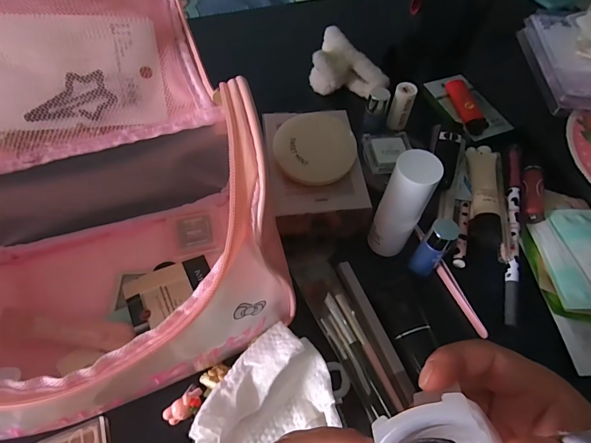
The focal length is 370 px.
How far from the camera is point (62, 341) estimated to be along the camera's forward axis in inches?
10.35

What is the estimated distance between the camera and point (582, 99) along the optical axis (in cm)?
38.6

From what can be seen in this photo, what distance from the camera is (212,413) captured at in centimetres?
21.5

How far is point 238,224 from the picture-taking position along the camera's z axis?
0.185m

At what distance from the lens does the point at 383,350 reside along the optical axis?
0.878 ft

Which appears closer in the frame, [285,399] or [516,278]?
[285,399]

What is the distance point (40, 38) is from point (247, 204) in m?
0.173

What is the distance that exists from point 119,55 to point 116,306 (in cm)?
17.7

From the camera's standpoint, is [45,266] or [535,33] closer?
[45,266]

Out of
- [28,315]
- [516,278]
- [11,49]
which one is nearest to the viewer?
[11,49]

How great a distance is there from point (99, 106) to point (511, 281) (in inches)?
13.10

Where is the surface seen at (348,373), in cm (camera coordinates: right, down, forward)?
(3.7, 10.6, 25.7)

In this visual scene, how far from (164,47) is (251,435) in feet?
0.856

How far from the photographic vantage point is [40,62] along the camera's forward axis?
0.233 m

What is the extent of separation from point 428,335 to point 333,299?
75 millimetres

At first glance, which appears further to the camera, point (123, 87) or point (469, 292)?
point (469, 292)

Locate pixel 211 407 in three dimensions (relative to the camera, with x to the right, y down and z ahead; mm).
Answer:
(-49, 108, 218)

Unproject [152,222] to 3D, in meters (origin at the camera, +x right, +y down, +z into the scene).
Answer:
(-0.123, 0.001, 0.326)

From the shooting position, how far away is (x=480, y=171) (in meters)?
0.343

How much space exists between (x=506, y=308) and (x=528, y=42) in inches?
13.53

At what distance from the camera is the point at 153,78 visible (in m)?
0.257

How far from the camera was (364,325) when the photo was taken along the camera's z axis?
0.277m

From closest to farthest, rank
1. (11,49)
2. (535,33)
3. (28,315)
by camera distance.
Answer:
(11,49) < (28,315) < (535,33)
